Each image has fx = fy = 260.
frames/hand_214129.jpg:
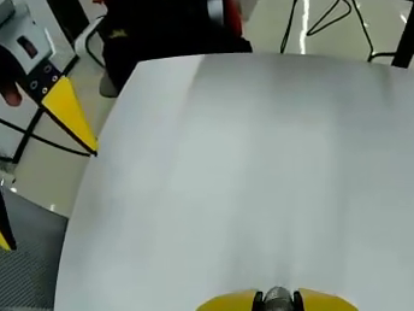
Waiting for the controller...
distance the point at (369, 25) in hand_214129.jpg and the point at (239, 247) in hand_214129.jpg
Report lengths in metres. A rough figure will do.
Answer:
2.1
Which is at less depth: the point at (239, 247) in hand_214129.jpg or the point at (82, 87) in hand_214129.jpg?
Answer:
point at (239, 247) in hand_214129.jpg
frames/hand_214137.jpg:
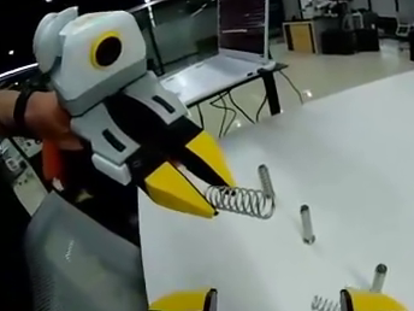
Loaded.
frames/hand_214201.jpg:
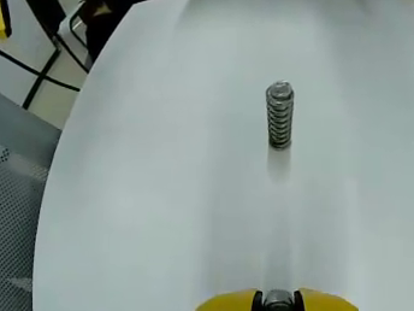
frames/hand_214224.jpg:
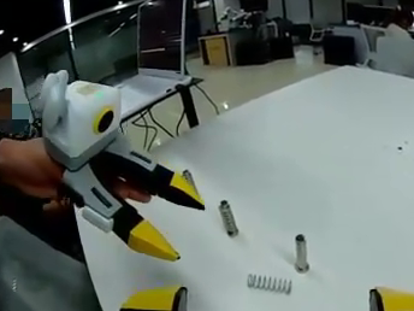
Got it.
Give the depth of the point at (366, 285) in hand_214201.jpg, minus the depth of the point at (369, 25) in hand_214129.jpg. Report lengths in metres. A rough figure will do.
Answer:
-1.4
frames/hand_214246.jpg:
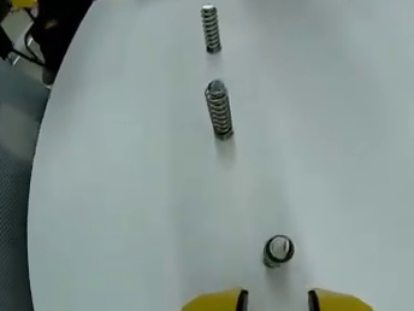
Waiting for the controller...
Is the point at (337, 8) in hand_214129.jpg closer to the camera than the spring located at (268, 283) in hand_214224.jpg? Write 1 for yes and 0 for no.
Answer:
0
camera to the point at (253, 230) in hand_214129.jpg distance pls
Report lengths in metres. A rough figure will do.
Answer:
0.2
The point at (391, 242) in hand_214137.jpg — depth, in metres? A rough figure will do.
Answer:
0.2
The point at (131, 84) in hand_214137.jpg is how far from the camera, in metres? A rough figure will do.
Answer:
0.2
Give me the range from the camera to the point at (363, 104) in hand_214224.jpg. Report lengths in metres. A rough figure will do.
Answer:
0.6
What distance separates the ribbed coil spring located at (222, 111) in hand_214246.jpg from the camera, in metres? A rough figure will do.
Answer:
0.2
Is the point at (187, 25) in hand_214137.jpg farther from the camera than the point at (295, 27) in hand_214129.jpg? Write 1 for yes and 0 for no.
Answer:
1
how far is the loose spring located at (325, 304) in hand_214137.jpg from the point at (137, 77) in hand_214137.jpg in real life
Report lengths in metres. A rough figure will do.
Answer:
0.3
